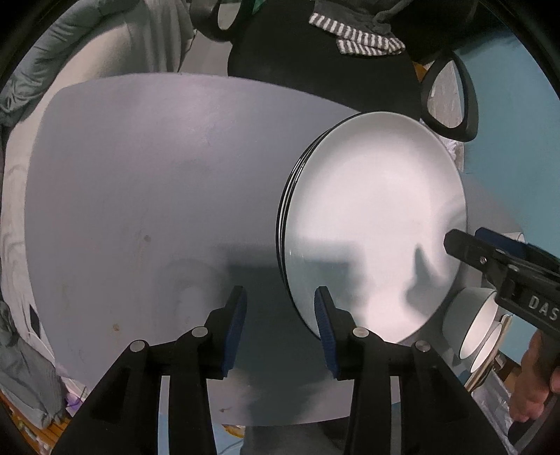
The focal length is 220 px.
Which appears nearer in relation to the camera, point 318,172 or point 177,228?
point 318,172

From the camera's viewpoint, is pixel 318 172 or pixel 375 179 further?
pixel 375 179

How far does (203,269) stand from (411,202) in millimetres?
179

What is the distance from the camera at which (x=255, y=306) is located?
6.61 inches

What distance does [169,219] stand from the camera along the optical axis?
0.470 feet

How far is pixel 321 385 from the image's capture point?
200 millimetres

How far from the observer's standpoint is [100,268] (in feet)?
0.450

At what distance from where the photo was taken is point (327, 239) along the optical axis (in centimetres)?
15.1

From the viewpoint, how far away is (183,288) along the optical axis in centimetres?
15.4

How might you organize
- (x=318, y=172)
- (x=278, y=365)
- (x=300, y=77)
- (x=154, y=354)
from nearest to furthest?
1. (x=154, y=354)
2. (x=318, y=172)
3. (x=278, y=365)
4. (x=300, y=77)

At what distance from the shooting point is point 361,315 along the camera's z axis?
15.0 cm

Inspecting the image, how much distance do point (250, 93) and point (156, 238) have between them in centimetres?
13.1

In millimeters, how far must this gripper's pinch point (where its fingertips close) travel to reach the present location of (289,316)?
57

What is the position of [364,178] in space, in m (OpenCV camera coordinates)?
(0.063, -0.042, 0.146)

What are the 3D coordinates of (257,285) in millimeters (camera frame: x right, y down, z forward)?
(-17, 39, 165)

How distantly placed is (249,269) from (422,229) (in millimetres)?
155

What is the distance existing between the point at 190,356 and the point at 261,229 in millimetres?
108

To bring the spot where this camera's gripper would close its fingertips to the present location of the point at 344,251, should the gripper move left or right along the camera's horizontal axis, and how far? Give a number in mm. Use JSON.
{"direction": "right", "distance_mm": 49}

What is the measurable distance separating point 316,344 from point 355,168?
0.160 meters

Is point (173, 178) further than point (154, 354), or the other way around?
point (173, 178)

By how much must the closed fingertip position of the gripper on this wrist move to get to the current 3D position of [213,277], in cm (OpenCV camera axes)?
(-5.0, -0.3, 2.7)

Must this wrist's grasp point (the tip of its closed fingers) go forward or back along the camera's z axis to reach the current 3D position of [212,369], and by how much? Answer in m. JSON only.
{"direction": "back", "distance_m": 0.066}

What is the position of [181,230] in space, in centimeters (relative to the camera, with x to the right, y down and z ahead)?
(-7.2, -0.4, 14.7)

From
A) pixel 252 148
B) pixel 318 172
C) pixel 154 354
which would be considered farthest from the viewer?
pixel 252 148

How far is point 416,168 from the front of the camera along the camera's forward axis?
14.4cm

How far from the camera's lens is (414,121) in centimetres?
11.1

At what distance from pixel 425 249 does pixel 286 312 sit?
0.449 feet
